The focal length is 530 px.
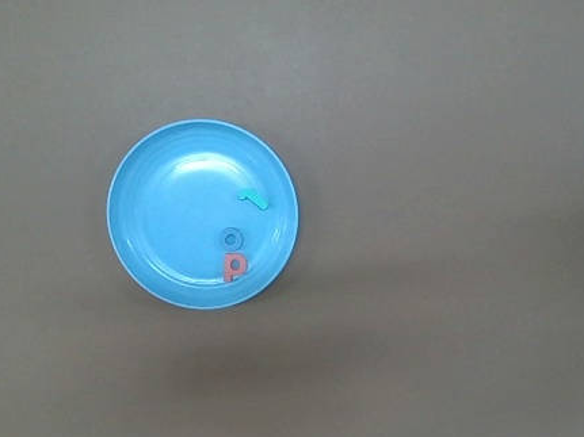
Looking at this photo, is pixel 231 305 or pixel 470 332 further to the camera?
pixel 470 332

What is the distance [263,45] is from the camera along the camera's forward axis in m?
0.555

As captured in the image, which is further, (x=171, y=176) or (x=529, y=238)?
(x=529, y=238)

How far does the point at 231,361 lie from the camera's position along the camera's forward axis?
0.585 metres

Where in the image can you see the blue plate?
(160,204)

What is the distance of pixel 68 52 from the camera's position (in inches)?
21.35

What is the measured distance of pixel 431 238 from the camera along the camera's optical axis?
0.586m

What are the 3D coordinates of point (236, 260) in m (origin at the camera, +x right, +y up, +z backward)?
(-0.060, -0.046, -0.564)

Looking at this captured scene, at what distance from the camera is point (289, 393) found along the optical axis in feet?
1.942

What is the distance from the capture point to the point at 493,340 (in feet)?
1.977

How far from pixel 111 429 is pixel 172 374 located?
0.100 meters

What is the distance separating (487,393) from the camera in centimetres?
60.9

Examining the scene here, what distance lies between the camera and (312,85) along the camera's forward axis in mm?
562

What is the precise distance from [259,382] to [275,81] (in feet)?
1.087

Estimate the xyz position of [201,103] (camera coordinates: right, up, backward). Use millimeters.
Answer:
(-95, 119, -556)

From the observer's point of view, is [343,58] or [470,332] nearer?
[343,58]

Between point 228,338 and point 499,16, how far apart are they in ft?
1.467

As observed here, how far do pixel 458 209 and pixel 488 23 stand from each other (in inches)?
7.60
